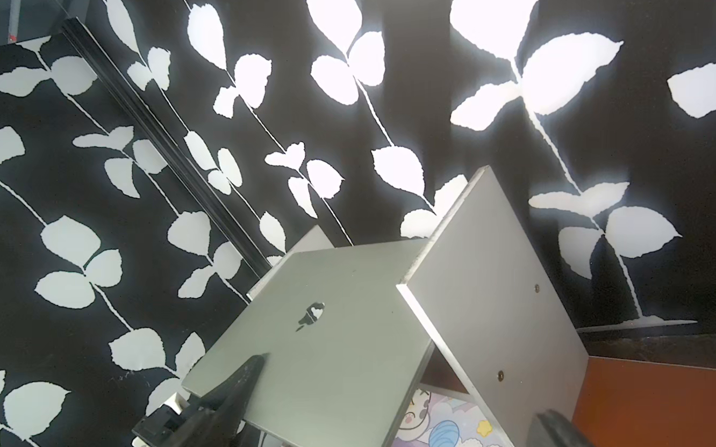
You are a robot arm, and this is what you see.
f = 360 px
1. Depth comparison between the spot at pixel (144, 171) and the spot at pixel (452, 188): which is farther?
The spot at pixel (144, 171)
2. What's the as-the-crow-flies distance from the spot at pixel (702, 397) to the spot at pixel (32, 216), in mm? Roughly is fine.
967 millimetres
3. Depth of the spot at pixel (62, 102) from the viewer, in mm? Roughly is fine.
746 millimetres
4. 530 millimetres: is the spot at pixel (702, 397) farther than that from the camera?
Nope
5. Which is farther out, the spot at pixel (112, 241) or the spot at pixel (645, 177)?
The spot at pixel (112, 241)
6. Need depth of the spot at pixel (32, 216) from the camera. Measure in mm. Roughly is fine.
672 millimetres
